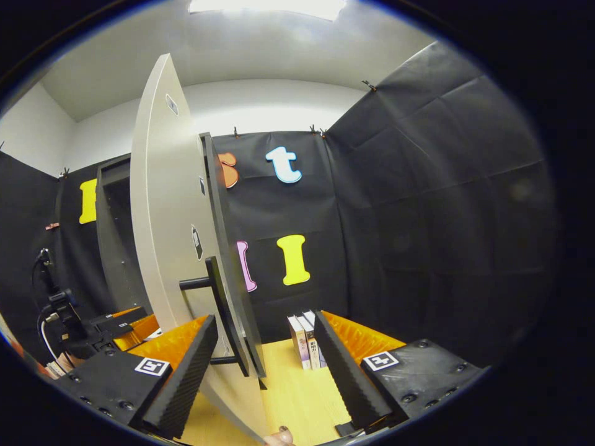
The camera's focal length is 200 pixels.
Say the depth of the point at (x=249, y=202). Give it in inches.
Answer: 44.7 inches
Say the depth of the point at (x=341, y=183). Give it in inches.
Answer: 49.3 inches
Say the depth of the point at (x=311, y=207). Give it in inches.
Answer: 49.0 inches
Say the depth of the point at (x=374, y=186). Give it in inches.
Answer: 38.7 inches
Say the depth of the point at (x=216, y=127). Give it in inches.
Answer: 49.4 inches
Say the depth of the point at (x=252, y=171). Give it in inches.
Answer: 46.9 inches
